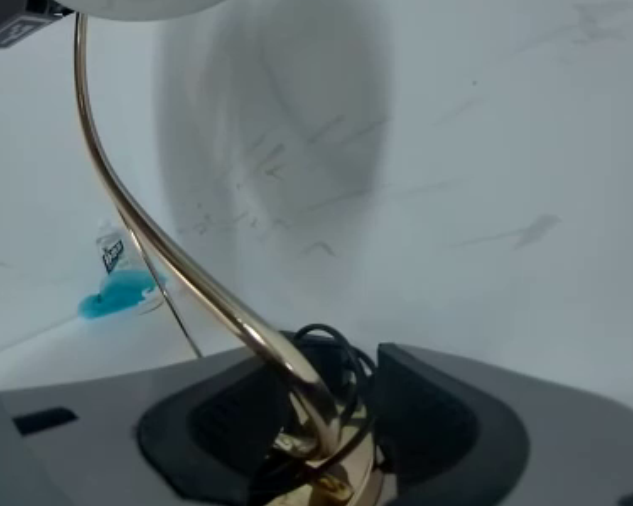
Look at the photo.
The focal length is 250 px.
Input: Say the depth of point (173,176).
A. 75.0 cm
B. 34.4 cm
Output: B
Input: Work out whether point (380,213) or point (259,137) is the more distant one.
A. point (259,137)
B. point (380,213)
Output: A
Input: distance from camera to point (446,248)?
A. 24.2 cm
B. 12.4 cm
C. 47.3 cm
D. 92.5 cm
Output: B
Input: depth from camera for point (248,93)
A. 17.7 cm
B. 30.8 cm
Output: A
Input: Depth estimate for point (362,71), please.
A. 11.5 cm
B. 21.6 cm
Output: A
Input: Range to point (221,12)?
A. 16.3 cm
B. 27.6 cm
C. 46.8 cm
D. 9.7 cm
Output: A
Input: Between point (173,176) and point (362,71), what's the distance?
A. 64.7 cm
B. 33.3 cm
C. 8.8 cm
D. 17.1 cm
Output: B
